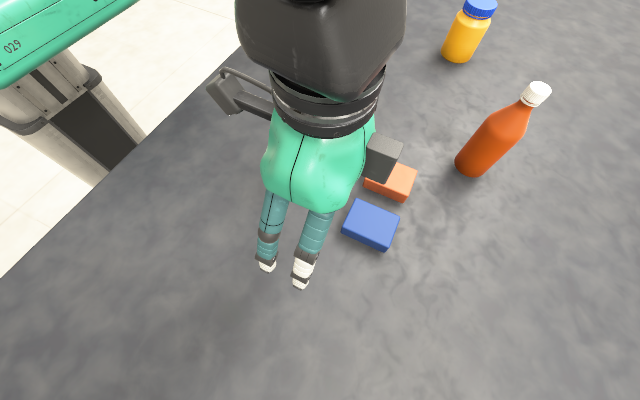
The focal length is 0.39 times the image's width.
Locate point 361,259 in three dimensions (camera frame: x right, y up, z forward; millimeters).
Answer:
(66, -95, 423)

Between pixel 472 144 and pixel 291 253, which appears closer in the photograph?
pixel 291 253

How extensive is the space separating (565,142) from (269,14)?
0.702 metres

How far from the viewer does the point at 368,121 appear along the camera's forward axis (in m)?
0.156

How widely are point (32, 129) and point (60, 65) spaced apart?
5.76 inches

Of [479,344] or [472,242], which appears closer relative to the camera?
[479,344]

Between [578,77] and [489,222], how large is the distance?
516 mm

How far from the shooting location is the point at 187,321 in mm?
374

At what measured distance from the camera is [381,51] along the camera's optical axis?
4.40 inches

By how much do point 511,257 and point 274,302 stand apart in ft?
1.271

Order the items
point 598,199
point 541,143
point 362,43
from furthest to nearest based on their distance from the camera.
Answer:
point 541,143 > point 598,199 > point 362,43

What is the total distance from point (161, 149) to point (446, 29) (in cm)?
77.9

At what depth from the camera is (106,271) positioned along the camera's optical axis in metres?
0.401

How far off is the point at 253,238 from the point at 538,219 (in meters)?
0.496

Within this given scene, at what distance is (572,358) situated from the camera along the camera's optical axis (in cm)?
36.9

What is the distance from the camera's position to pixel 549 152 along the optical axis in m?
0.537

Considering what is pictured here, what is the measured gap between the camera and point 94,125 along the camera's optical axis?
0.662m

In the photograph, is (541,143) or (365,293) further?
(541,143)

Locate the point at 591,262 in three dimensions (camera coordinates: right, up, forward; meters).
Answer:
(0.445, -0.103, 0.433)

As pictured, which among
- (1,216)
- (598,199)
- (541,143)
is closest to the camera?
(598,199)

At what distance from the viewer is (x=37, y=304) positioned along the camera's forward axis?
1.238 feet

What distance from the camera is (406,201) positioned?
474 mm

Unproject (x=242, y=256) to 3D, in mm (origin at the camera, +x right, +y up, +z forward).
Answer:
(-123, -90, 419)
